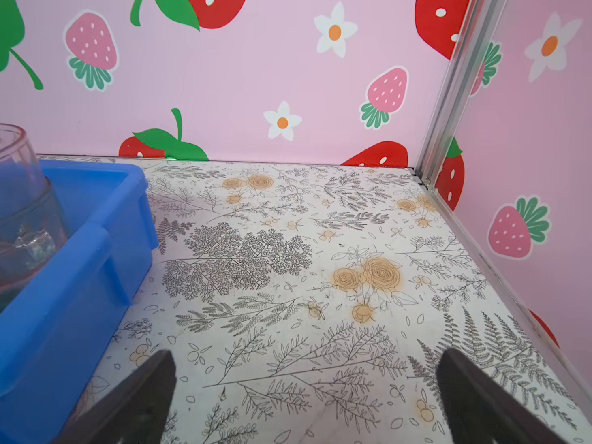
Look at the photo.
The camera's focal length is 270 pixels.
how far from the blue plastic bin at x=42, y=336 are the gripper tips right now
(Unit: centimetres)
The gap is 13 centimetres.
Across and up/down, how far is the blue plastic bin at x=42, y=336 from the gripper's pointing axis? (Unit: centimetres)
It's 12 centimetres to the left and 2 centimetres down.
